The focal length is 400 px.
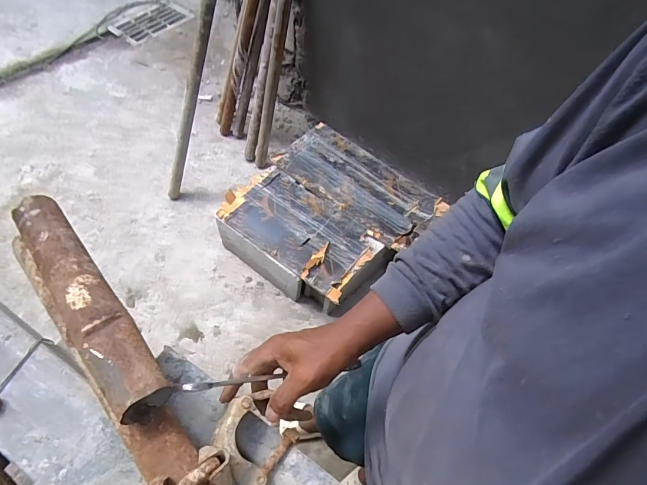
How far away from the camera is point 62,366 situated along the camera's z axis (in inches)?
17.64

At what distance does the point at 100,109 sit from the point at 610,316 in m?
2.365

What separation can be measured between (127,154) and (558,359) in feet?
6.554

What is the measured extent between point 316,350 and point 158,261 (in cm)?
131.8

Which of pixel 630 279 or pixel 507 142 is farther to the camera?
pixel 507 142

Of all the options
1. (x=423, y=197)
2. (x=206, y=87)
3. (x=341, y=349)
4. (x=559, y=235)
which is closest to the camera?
(x=559, y=235)

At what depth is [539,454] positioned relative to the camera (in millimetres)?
215

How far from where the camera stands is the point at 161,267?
1530mm

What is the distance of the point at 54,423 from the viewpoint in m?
0.418

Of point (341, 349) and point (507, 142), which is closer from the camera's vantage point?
point (341, 349)

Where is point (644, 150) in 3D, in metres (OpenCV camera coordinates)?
(0.159, -0.045, 0.201)

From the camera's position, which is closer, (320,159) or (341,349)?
(341,349)

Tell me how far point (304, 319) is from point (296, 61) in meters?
1.224

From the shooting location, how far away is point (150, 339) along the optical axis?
1367mm

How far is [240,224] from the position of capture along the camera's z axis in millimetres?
1387

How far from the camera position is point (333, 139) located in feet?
5.507

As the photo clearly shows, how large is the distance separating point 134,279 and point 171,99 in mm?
1083

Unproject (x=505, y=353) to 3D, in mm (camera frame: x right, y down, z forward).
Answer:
(113, 70, 243)

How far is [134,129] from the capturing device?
1.998 m

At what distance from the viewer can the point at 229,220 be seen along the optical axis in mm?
1402

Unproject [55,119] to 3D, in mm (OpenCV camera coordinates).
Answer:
(-1329, -607, 1981)

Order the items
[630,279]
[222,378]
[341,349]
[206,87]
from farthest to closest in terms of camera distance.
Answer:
[206,87]
[222,378]
[341,349]
[630,279]

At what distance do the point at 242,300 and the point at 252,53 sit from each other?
1070mm
